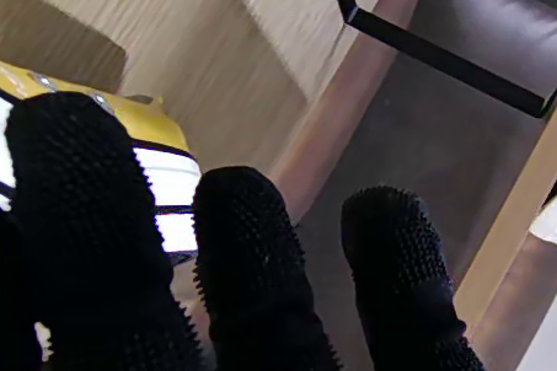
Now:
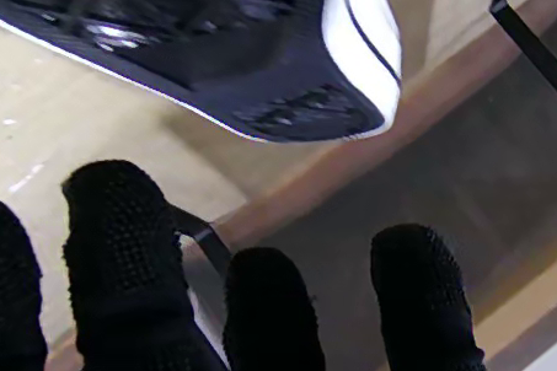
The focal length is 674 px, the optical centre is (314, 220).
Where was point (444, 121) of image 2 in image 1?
[353, 140]
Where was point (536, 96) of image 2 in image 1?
[429, 79]
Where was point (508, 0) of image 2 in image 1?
[359, 5]
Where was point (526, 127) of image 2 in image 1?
[432, 113]
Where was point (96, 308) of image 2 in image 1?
on the gripper
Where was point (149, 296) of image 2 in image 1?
on the gripper
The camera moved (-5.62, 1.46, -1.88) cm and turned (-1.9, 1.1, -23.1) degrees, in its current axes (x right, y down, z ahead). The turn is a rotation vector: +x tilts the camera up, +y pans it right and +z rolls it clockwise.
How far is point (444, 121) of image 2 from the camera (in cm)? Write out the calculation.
Same point in image 1: (353, 140)
Lens distortion: small
Corrected for the turn = (353, 140) rotated by (1.9, -1.1, 23.1) degrees = (373, 137)
Shift in x = 373 − 444 = -71 px
Pixels from centre = 373 − 314 = 59 px
Depth = (focal length × move right − pixels from centre × move ahead) / shift = (674 × (-5.62) − 59 × (-1.88)) / (-71) = (-3787.88 − (-110.92)) / (-71) = -3676.96 / (-71) = 51.8 cm
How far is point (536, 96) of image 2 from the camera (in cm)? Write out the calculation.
Same point in image 1: (429, 79)
Lens distortion: small
Corrected for the turn = (429, 79) rotated by (1.9, -1.1, 23.1) degrees = (467, 111)
Shift in x = 467 − 536 = -69 px
Pixels from centre = 467 − 314 = 153 px
Depth = (focal length × move right − pixels from centre × move ahead) / shift = (674 × (-5.62) − 153 × (-1.88)) / (-69) = (-3787.88 − (-287.64)) / (-69) = -3500.24 / (-69) = 50.7 cm
